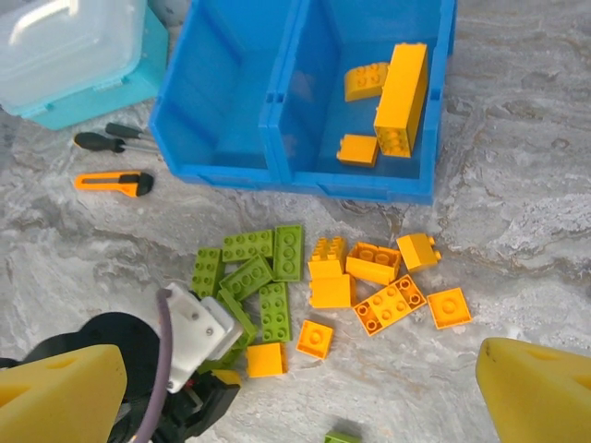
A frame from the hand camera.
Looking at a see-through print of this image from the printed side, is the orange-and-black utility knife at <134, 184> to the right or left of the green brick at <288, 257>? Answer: left
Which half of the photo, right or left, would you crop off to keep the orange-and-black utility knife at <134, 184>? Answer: right
